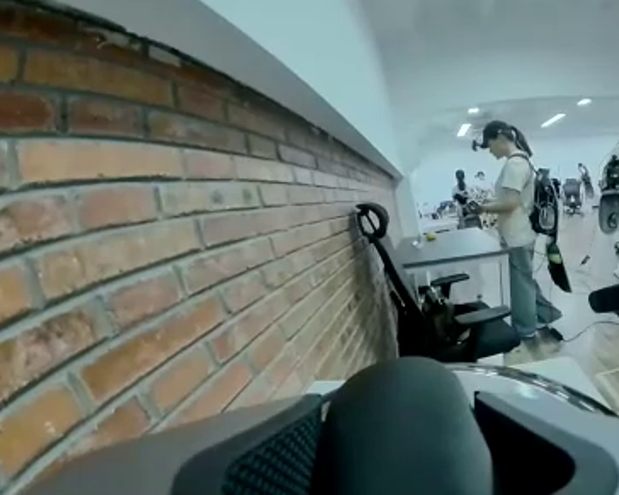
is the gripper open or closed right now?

I can't tell from this view, since no clearly separated jaws are visible around the rounded dark part at the bottom.

If I drew a straight line from the surface at (x=354, y=322) to the surface at (x=437, y=97), how long would it be, in inches?

104.8 inches.

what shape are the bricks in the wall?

Rectangular

Check whether the distance from the camera to the spot located at (x=408, y=490) is below 0.93 inches.

No.

How far apart, point to point, are the surface at (x=244, y=327) and the spot located at (x=408, y=490), in inches?

17.2 inches.

Please compute the straight-line distance between the surface at (x=210, y=259) and the surface at (x=216, y=133). Report lengths in inches.

9.3 inches.

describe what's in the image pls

A wide-angle view of a bright indoor workspace with a brick wall on the left, a black office chair by a grey table, and a person in a cap wearing a backpack standing on the right.

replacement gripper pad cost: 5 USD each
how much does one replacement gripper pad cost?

5 USD

